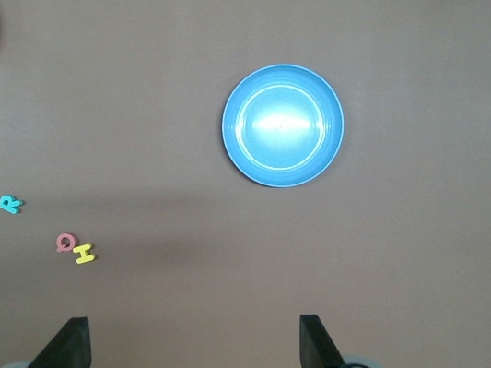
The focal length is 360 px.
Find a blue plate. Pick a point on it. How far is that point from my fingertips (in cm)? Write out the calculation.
Where the fingertips would meet: pixel (195, 320), depth ~ 16.4 cm
Blue plate: pixel (284, 122), depth ~ 59.5 cm
Ahead = object depth - fingertip depth = 59.5 - 16.4 = 43.1 cm
Right of the fingertips ~ 11.9 cm
Down from the fingertips ~ -17.4 cm
Total distance = sqrt(ahead**2 + right**2 + down**2) = sqrt(43.1**2 + 11.9**2 + (-17.4)**2) = 48.0 cm
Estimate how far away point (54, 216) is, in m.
0.62
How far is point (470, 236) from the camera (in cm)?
61.6
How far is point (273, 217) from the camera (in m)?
0.62
